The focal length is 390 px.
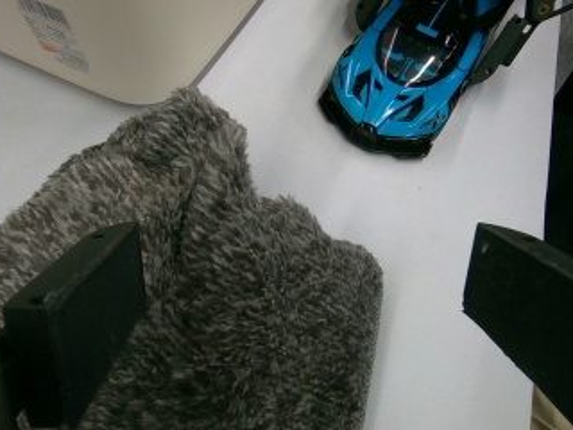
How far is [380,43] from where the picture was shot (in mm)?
219

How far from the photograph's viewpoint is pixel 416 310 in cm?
18.1

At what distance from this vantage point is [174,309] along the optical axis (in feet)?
0.36

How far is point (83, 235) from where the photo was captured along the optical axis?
0.12 m

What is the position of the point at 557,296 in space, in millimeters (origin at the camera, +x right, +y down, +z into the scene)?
(48, 15, 71)

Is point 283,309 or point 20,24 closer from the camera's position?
point 283,309

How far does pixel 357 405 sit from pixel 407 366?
41 millimetres

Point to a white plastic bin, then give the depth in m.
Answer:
(113, 43), 0.162 m

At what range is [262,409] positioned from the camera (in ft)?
0.38

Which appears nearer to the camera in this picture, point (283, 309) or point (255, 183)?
point (283, 309)

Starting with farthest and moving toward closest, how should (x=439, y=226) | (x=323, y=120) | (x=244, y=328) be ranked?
(x=323, y=120) → (x=439, y=226) → (x=244, y=328)

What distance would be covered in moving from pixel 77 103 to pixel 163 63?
0.07 metres

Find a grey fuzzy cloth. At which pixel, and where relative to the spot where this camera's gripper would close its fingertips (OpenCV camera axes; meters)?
[249, 289], offset (-0.015, 0.013, -0.006)

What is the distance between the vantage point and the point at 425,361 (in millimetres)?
171

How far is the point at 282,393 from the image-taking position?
0.391 ft

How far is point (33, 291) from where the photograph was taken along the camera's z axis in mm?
60

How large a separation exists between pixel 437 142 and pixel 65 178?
18.9 cm

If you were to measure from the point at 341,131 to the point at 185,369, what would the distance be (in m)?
0.16

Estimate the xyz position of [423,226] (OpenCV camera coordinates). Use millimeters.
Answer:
(69, 6, 200)
